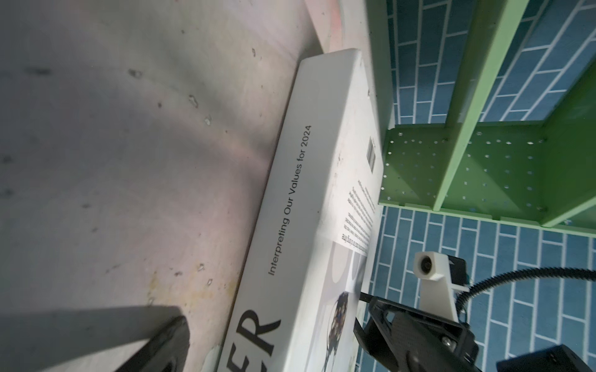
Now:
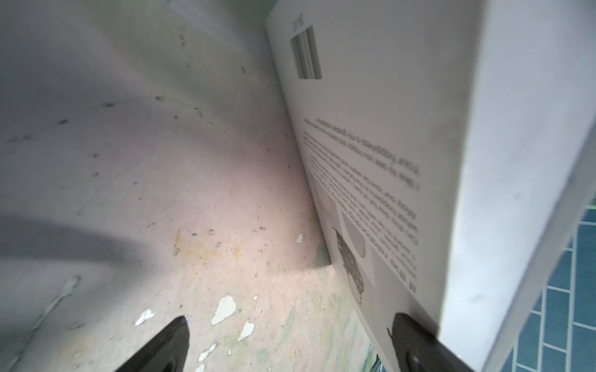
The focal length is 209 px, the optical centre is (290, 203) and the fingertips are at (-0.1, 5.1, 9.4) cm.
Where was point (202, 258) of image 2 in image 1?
[186, 305]
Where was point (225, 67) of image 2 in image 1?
[233, 44]
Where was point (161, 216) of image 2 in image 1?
[129, 254]
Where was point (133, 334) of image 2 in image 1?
out of view
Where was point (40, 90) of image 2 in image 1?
out of view
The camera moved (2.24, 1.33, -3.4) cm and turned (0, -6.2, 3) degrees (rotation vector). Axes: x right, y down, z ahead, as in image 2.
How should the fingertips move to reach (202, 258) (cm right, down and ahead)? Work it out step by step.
Same point in image 1: (186, 305)
Lens distortion: small
Corrected for the turn = (186, 305) rotated by (0, 6.2, -3) degrees = (218, 305)
Disparity in y = 305 - 258 = 47 px
Pixels from centre = 305 - 203 = 102 px
Depth = (focal length × move down - pixels from centre × move ahead) / disparity = (209 × 1.33 - 102 × (-3.4)) / 47 = (277.97 - (-346.8)) / 47 = 624.77 / 47 = 13.3 cm
Right of the camera ≈ -5.6 cm
Down from the camera ≈ 3.3 cm
From the fingertips = (right, down, depth) - fingertips = (-5.6, 3.3, 13.3) - (-0.1, 5.1, 9.4) = (-5.5, -1.8, 3.9) cm
Between the fingers? no
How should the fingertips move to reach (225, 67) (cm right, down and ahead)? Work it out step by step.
Same point in image 1: (233, 44)
Lens distortion: small
Corrected for the turn = (233, 44) rotated by (0, 6.2, -3) degrees = (249, 51)
Disparity in x = 249 - 225 = 24 px
Pixels from centre = 249 - 290 = -41 px
Depth = (focal length × move right - pixels from centre × move ahead) / disparity = (209 × 2.24 - (-41) × (-3.4)) / 24 = (468.16 - 139.4) / 24 = 328.76 / 24 = 13.7 cm
Right of the camera ≈ -4.2 cm
Down from the camera ≈ -8.4 cm
From the fingertips = (right, down, depth) - fingertips = (-4.2, -8.4, 13.7) - (-0.1, 5.1, 9.4) = (-4.1, -13.5, 4.3) cm
Between the fingers? no
